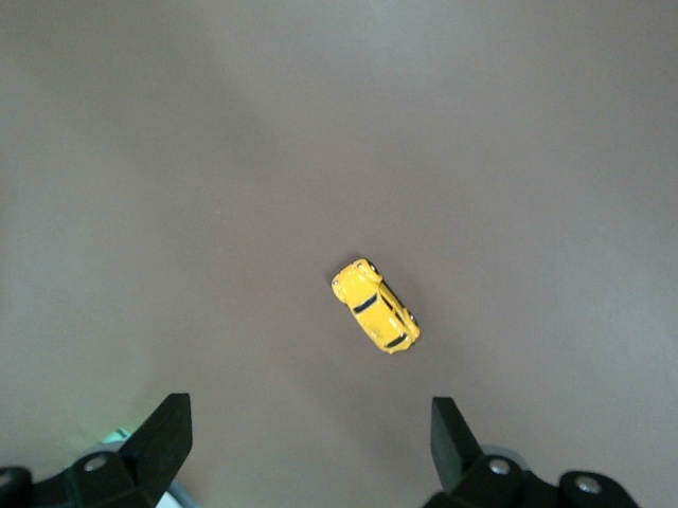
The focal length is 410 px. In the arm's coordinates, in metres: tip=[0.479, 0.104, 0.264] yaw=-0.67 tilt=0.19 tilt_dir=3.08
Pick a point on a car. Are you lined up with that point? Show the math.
Car: pixel (361, 288)
Spot straight below the gripper: (368, 255)
Offset right in the picture ≈ -0.005 m
Offset up in the picture ≈ -0.028 m
Picture right, in the arm's axes = (cos(yaw), sin(yaw)) = (cos(-0.67), sin(-0.67)) = (0.784, -0.621)
Picture up, in the arm's axes = (-sin(yaw), cos(yaw)) = (0.621, 0.784)
Move = offset right × picture right + offset up × picture up = -0.005 × (0.784, -0.621) + (-0.028) × (0.621, 0.784) = (-0.021, -0.019) m
New position = tip + move = (0.479, 0.104) + (-0.021, -0.019) = (0.458, 0.085) m
Length of the move = √((-0.021)² + (-0.019)²) = 0.028 m
Lined up (within 0.02 m)? 0.028 ≥ 0.02, so no
